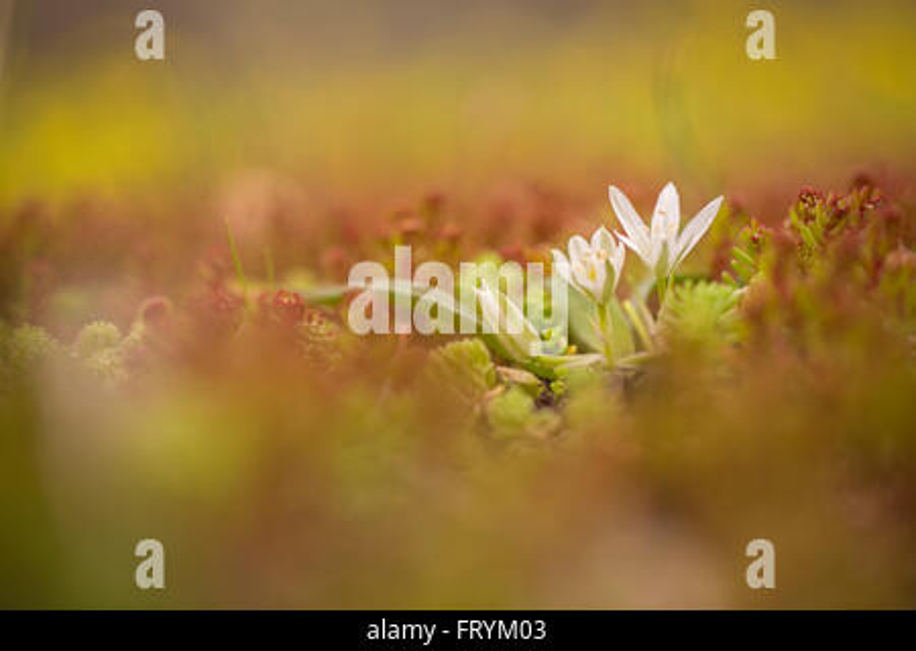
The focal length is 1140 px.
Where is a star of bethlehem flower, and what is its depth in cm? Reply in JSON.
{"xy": [662, 228], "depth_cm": 29.6}
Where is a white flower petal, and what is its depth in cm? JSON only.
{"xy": [697, 228], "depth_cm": 29.6}
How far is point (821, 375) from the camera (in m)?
0.237
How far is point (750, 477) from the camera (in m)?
0.221
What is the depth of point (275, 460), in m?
0.227
